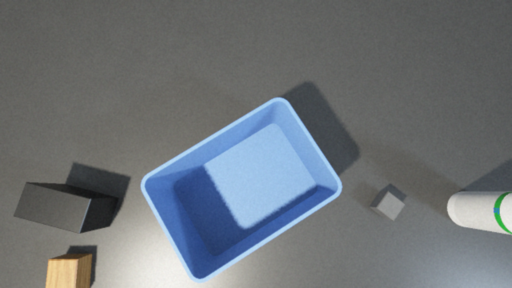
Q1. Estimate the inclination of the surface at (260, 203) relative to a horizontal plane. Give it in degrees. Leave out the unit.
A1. 0

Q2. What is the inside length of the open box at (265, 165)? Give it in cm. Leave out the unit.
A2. 18.4

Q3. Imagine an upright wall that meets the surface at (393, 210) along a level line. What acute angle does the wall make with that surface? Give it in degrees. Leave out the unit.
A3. 90

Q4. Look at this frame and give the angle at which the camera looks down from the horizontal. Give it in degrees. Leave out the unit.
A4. 80

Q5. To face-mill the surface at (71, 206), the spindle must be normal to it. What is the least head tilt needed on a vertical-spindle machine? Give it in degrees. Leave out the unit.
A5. 0

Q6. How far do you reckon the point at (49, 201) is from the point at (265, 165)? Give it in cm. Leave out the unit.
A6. 28.2

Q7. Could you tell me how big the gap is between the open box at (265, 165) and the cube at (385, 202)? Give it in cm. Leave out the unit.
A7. 7.5

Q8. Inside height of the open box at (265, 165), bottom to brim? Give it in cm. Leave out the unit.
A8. 11.1

